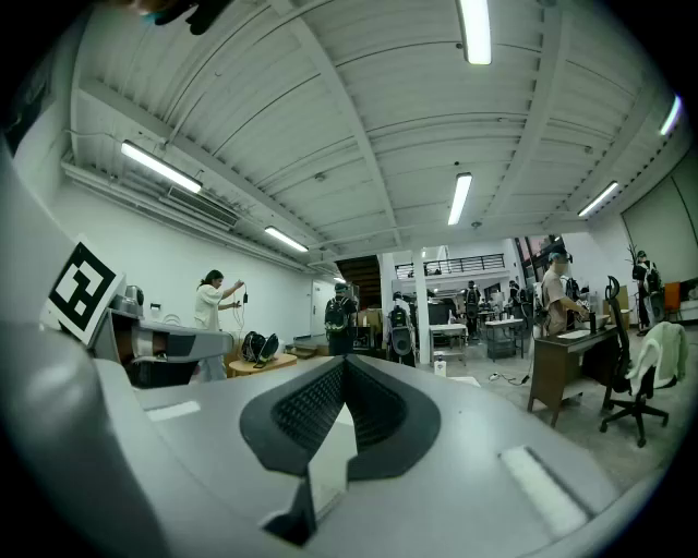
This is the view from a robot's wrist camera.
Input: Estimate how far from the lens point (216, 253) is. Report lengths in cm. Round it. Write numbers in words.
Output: Two hundred eighty-two centimetres
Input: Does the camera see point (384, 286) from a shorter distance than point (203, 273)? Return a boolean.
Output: False
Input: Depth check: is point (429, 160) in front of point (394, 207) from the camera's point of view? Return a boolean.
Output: True
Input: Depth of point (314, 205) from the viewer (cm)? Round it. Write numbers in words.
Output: Two hundred fifty-eight centimetres
